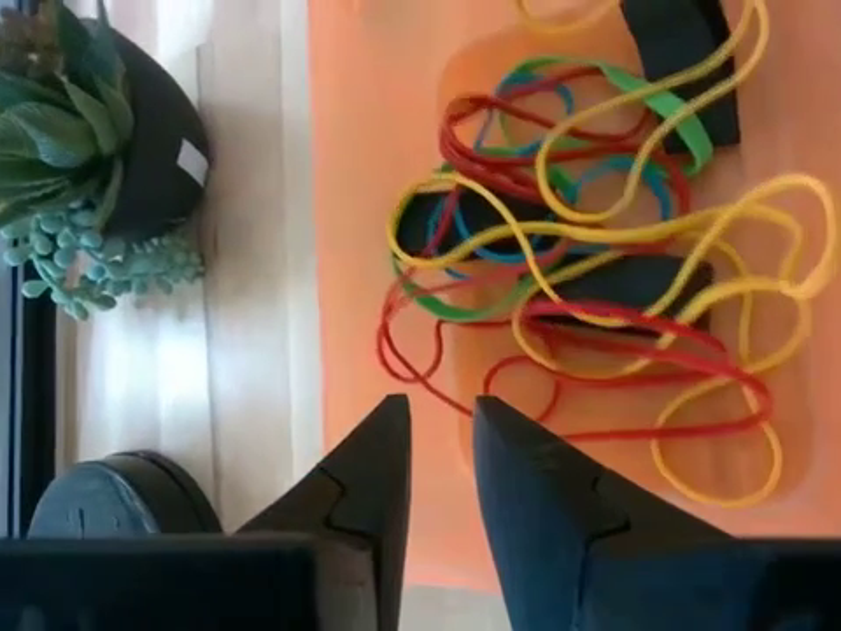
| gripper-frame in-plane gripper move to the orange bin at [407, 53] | 4 millimeters to the left and 79 millimeters up. |
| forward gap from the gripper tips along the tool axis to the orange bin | 154 millimeters. |
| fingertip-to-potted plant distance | 175 millimeters. |
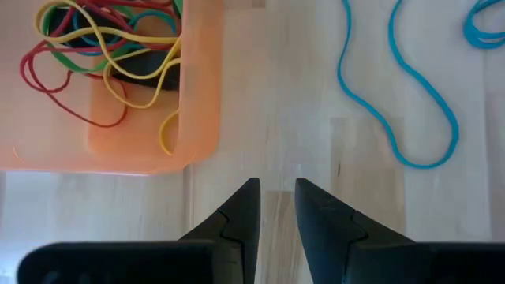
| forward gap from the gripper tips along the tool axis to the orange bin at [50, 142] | 99 millimeters. |
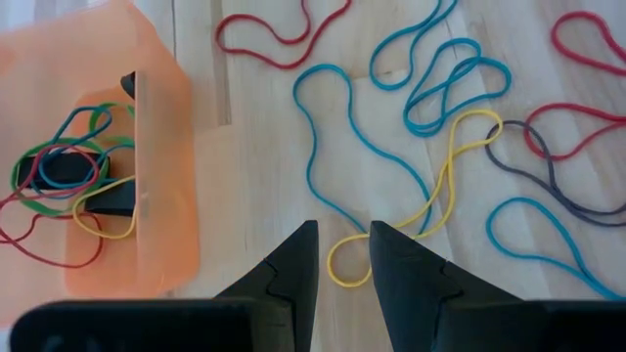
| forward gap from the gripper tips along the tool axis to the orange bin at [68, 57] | 148 millimeters. |
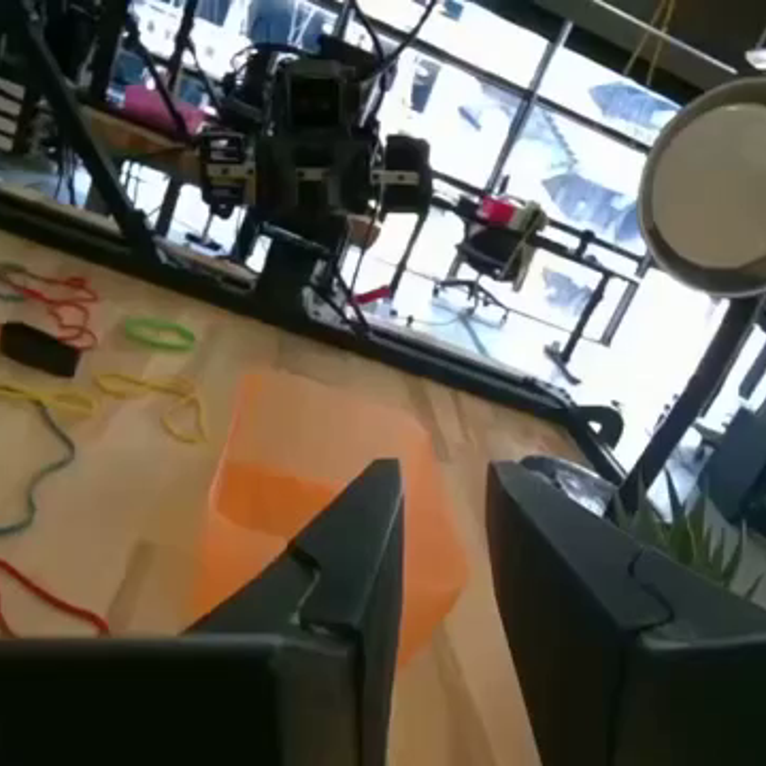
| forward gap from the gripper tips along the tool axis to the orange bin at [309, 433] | 332 millimeters. |
